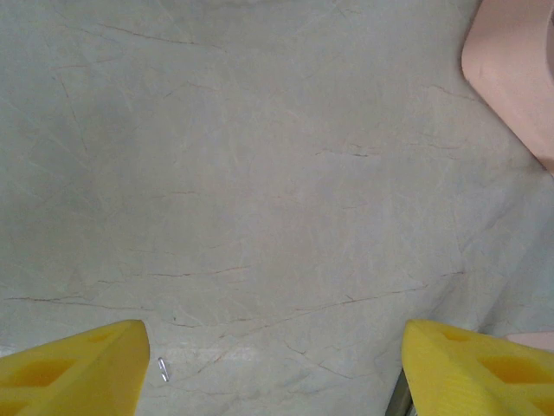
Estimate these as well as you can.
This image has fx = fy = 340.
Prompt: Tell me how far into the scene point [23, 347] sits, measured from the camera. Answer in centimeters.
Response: 11.9

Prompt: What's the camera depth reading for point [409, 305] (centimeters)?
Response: 21.3

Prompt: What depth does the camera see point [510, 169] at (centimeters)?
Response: 23.6

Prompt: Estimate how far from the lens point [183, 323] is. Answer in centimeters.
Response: 14.5

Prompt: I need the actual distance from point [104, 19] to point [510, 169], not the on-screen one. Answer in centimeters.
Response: 25.7

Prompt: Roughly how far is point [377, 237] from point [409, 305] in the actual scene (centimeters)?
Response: 5.8

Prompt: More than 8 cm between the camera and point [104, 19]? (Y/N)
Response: Y

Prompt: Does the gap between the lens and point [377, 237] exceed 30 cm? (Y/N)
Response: N

